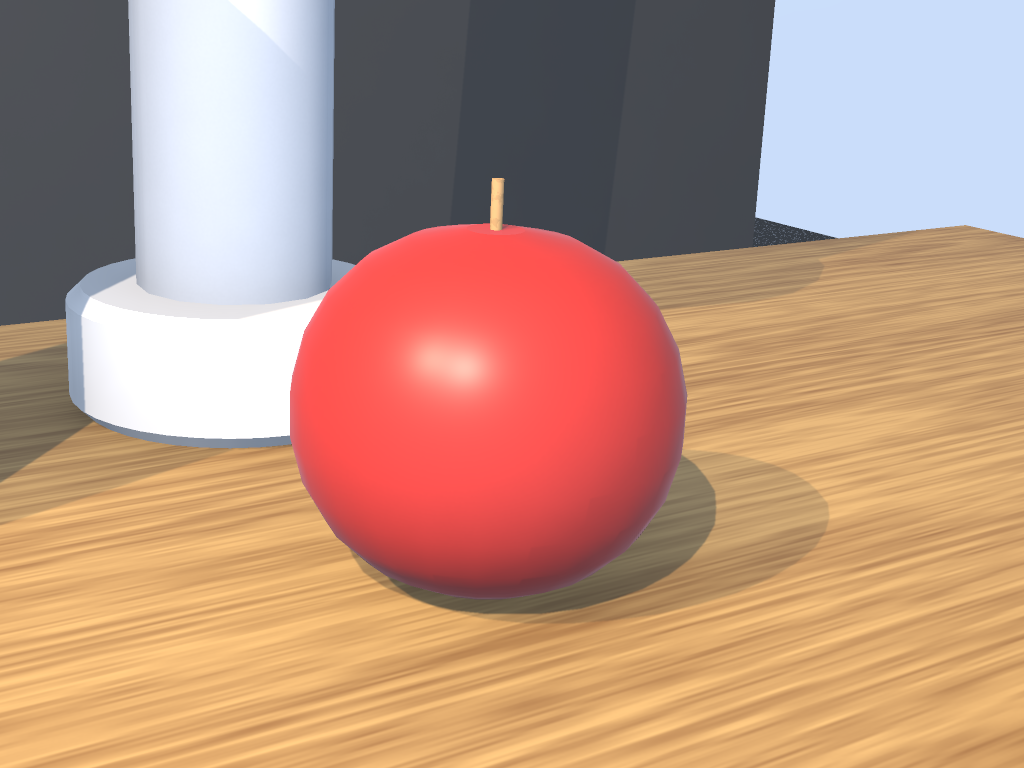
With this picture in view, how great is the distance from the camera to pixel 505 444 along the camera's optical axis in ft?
0.890

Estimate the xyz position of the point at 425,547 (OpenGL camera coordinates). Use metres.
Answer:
(-0.016, -0.031, -0.282)

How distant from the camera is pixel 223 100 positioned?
382mm

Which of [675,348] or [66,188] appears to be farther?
[66,188]

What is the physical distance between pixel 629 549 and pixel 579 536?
0.195 feet

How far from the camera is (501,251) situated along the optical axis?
0.945 feet

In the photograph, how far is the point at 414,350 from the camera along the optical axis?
0.275 m

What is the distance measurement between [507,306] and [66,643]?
0.106 metres

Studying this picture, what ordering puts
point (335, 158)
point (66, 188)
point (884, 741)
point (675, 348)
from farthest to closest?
point (335, 158), point (66, 188), point (675, 348), point (884, 741)

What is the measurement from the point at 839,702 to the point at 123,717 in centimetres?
12.9

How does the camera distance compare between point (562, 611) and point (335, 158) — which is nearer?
point (562, 611)

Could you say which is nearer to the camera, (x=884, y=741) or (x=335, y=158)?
(x=884, y=741)

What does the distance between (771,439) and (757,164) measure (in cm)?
51.0

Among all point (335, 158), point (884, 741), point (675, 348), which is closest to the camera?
point (884, 741)

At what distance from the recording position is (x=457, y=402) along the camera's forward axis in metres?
0.271

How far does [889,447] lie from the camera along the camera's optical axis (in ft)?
1.372

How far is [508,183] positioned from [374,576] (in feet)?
1.661

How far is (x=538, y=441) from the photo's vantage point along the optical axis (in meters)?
0.272

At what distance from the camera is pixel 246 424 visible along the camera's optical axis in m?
0.388

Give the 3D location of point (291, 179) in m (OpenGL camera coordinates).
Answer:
(-0.058, 0.054, -0.396)

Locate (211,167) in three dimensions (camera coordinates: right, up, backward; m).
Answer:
(-0.078, 0.056, -0.387)

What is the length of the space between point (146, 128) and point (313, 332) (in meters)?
0.126

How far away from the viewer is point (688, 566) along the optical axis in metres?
0.332
